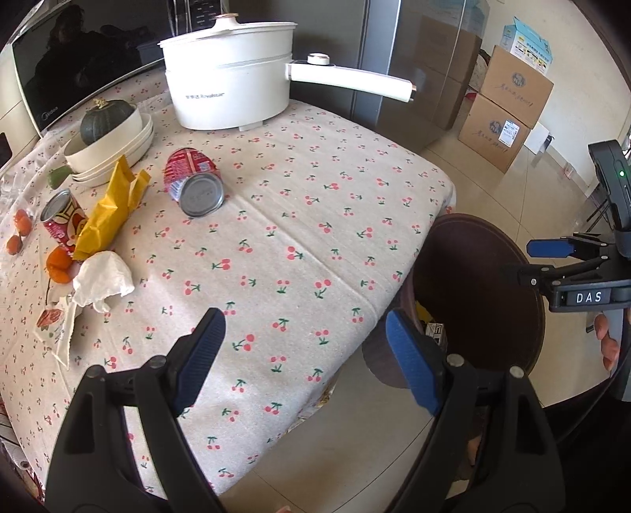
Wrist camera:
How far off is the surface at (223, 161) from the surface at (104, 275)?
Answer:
209 mm.
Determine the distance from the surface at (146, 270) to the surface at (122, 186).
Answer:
100 mm.
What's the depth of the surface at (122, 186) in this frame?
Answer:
205 mm.
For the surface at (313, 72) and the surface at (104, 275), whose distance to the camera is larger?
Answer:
The surface at (313, 72).
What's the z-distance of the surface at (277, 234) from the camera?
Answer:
230 mm.
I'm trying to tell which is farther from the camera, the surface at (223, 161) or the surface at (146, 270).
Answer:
The surface at (223, 161).
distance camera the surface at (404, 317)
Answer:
99 mm.
